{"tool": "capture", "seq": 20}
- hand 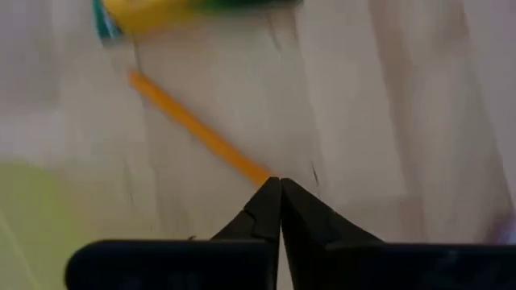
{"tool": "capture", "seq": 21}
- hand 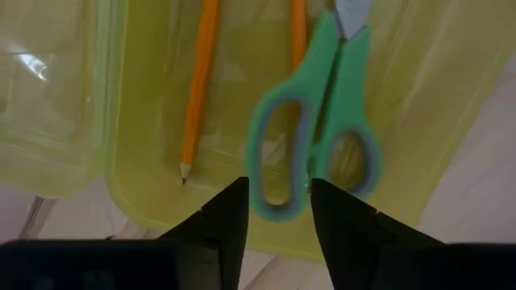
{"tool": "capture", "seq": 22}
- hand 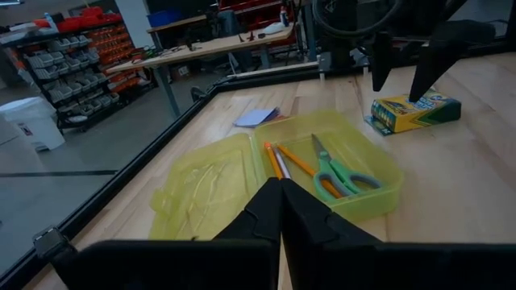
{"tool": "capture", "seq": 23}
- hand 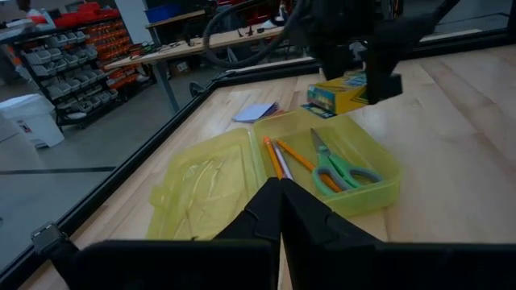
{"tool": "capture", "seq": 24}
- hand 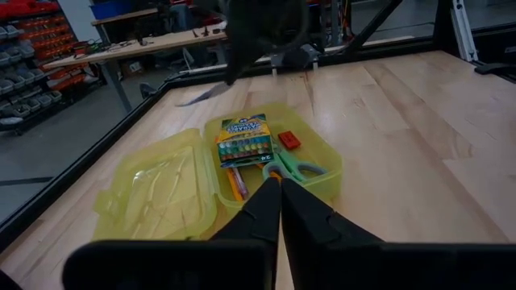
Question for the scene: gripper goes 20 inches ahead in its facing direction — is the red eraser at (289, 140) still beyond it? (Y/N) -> N
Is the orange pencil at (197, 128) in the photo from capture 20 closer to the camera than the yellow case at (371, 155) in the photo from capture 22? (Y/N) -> Y
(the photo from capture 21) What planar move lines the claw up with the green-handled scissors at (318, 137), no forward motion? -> 0.6 inches to the right / 0.8 inches up
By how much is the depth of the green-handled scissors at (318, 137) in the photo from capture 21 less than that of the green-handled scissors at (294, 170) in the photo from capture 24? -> 8.0 inches
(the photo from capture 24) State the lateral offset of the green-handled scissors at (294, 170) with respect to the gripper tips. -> 1.2 inches to the right
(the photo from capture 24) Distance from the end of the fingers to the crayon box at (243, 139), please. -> 9.7 inches
